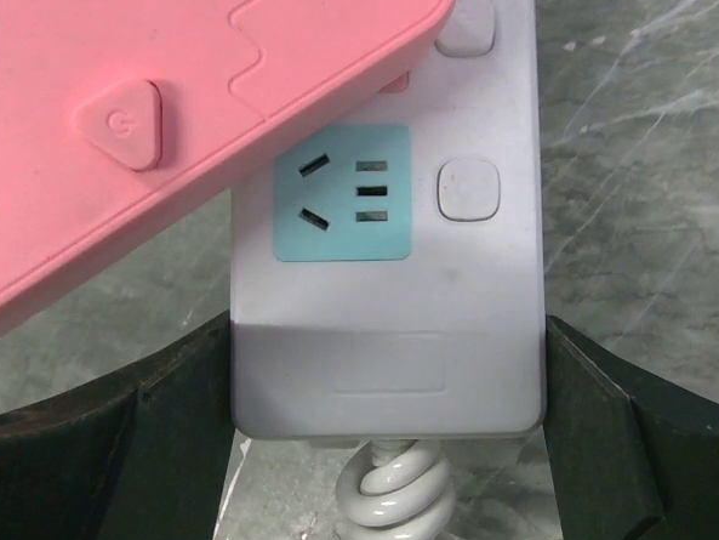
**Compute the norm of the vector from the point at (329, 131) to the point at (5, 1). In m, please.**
The distance of the point at (329, 131) from the point at (5, 1) is about 0.062 m.

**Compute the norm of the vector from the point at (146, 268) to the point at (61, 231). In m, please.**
The distance of the point at (146, 268) from the point at (61, 231) is about 0.162 m.

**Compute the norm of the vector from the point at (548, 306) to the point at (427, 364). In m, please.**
The distance of the point at (548, 306) from the point at (427, 364) is about 0.079 m.

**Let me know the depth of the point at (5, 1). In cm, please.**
From the viewpoint of this photo, the point at (5, 1) is 9.3 cm away.

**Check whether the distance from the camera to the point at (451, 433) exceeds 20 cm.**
no

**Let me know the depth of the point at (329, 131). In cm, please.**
Looking through the camera, the point at (329, 131) is about 12.4 cm away.

